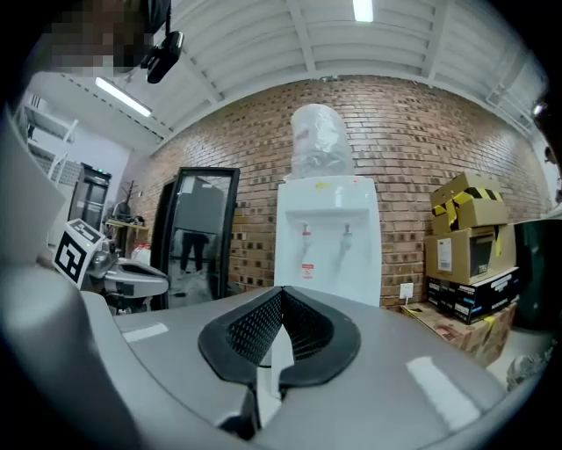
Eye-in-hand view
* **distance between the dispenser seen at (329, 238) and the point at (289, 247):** 12.3 centimeters
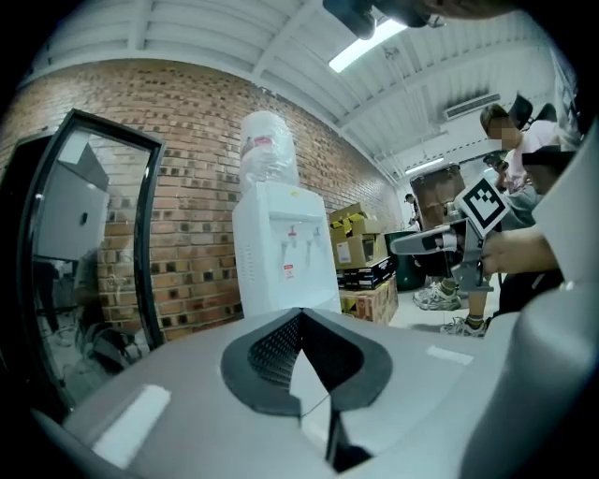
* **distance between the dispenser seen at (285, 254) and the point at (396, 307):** 119.1 centimeters
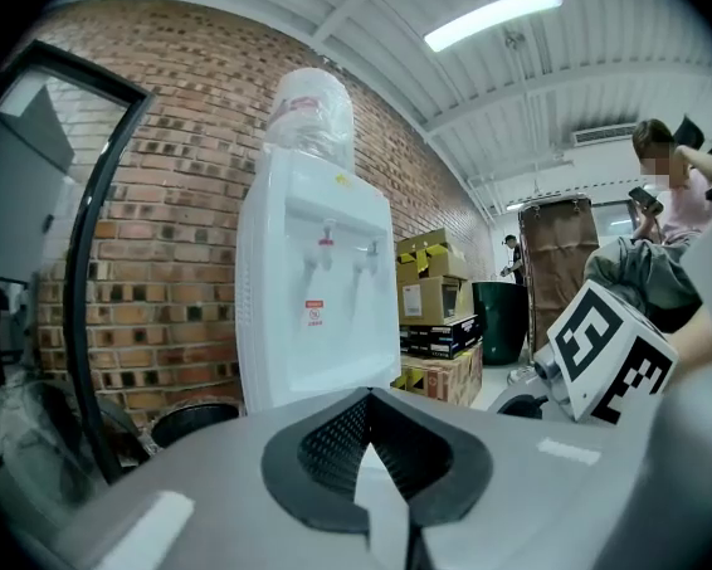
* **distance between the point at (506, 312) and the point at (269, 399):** 161.7 centimeters
